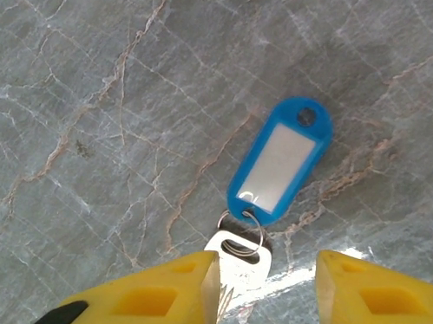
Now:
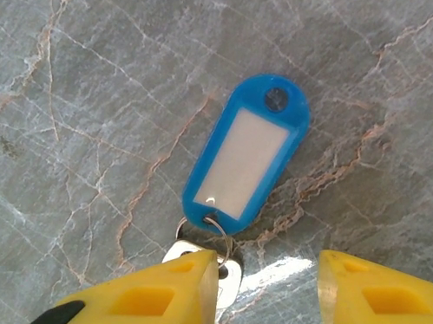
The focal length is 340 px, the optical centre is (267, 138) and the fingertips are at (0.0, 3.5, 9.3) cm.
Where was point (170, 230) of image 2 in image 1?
[212, 222]
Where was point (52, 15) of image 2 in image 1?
[128, 45]
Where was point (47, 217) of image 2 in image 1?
[109, 208]
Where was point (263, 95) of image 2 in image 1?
[296, 113]
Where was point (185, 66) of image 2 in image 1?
[233, 88]
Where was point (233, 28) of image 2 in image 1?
[274, 60]
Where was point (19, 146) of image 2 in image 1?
[91, 149]
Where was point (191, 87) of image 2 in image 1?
[237, 105]
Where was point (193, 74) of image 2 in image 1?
[239, 94]
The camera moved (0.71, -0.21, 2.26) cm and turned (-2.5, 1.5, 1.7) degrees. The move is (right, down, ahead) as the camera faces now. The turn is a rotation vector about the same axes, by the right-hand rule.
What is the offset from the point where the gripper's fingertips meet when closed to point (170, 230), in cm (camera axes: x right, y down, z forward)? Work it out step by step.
Match in image 1: (212, 222)
Lens distortion: small
With the camera's turn undone = (212, 222) rotated by (2.5, -1.5, -1.7) degrees = (206, 208)
Disparity in x = 206 - 170 = 36 px
Pixels from centre = 206 - 267 = -61 px
Depth = (focal length * move right - pixels from centre * move ahead) / disparity = (340 * 0.71 - (-61) * 2.26) / 36 = (241.4 - (-137.86)) / 36 = 379.26 / 36 = 10.5 cm
Right of the camera = (x - centre x) * depth / focal length = (170 - 267) * 10.5 / 340 = -3.0 cm
Down from the camera = (y - centre y) * depth / focal length = (230 - 138) * 10.5 / 340 = 2.8 cm
Offset = (right, down, depth) - fingertips = (-3.0, 2.8, 10.5) - (0.0, 3.5, 9.3) = (-3.0, -0.7, 1.2) cm
Between the fingers? maybe
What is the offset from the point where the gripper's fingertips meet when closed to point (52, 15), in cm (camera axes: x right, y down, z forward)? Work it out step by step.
Match in image 1: (128, 45)
Lens distortion: small
With the camera's turn undone = (128, 45) rotated by (2.5, -1.5, -1.7) degrees = (113, 32)
Disparity in x = 113 - 52 = 61 px
Pixels from centre = 113 - 267 = -154 px
Depth = (focal length * move right - pixels from centre * move ahead) / disparity = (340 * 0.71 - (-154) * 2.26) / 61 = (241.4 - (-348.04)) / 61 = 589.44 / 61 = 9.7 cm
Right of the camera = (x - centre x) * depth / focal length = (52 - 267) * 9.7 / 340 = -6.1 cm
Down from the camera = (y - centre y) * depth / focal length = (15 - 138) * 9.7 / 340 = -3.5 cm
Offset = (right, down, depth) - fingertips = (-6.1, -3.5, 9.7) - (0.0, 3.5, 9.3) = (-6.1, -7.0, 0.4) cm
Between the fingers? no
